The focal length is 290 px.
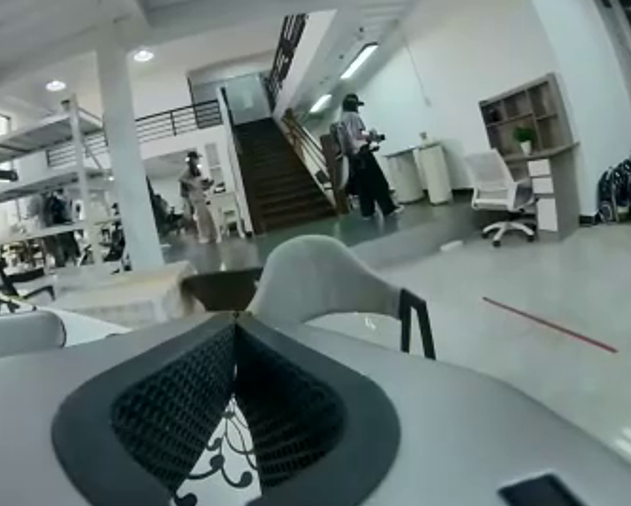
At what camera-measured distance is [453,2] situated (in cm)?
231.8

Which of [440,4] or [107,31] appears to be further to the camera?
[440,4]

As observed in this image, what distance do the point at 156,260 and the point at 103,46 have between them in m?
2.00

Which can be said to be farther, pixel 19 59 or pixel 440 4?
pixel 440 4

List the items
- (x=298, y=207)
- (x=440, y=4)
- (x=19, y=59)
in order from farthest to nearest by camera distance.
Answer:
(x=298, y=207) → (x=440, y=4) → (x=19, y=59)

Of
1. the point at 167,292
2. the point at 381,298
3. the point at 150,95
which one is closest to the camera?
the point at 381,298

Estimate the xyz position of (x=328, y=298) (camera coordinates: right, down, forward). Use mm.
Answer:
(43, 145, 962)

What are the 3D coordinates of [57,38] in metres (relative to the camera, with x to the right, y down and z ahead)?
(-2.275, -1.830, 1.395)

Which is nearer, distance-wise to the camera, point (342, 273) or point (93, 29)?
point (342, 273)

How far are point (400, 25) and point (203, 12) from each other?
282.0 centimetres

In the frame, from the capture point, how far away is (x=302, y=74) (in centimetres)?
403.4

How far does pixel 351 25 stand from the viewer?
9.990ft

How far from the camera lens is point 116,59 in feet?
5.41

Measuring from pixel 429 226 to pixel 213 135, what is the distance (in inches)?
228.04

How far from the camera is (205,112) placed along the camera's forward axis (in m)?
6.45

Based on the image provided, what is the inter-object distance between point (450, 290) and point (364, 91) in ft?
13.77

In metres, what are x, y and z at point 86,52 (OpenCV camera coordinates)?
(-1.962, -1.680, 1.542)

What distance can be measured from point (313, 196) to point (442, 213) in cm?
237.7

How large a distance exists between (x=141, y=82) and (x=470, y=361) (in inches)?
334.09

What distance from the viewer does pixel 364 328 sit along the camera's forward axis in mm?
1900

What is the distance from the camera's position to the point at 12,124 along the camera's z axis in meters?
4.39

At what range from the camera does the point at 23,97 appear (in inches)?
151.83

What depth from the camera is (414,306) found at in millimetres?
766
